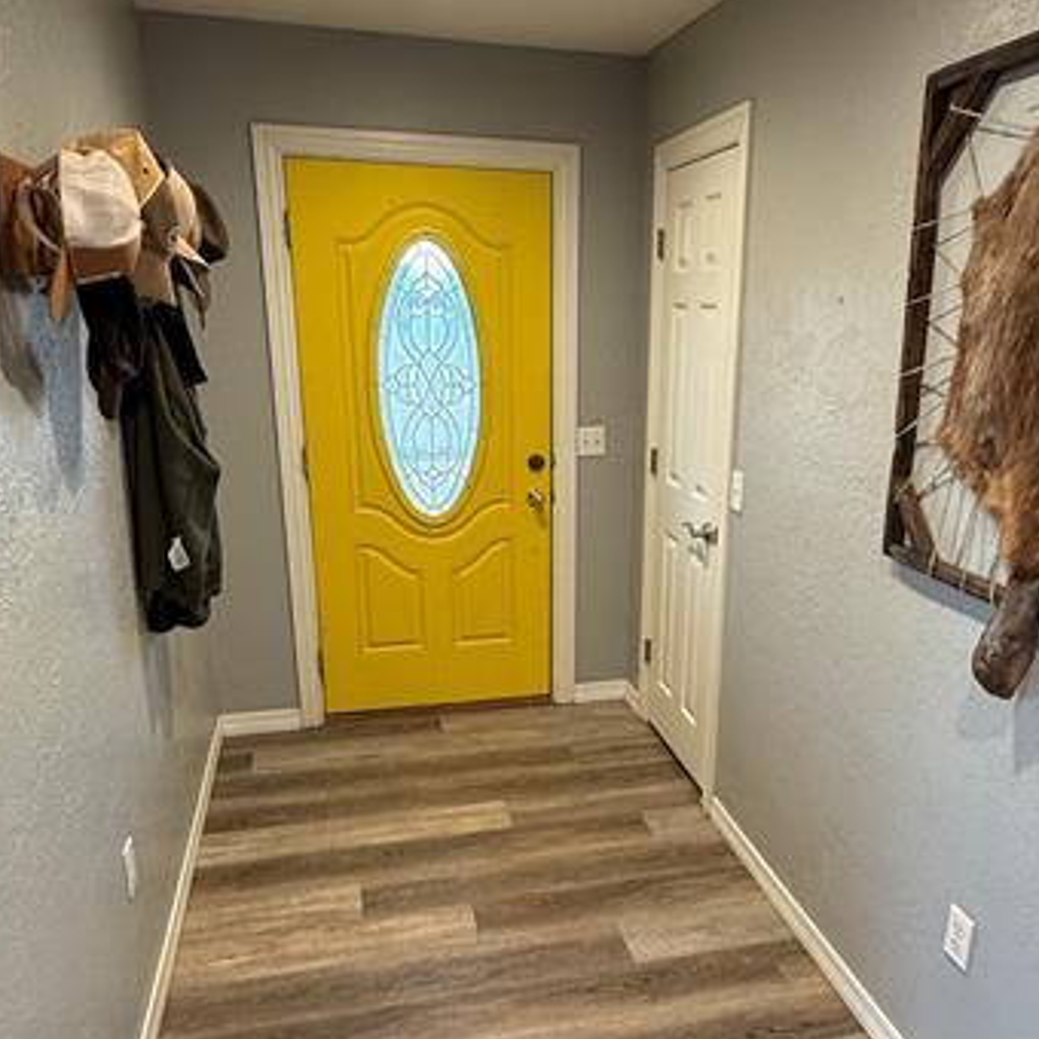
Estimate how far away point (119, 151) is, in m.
1.666
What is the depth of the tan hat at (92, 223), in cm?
146.4
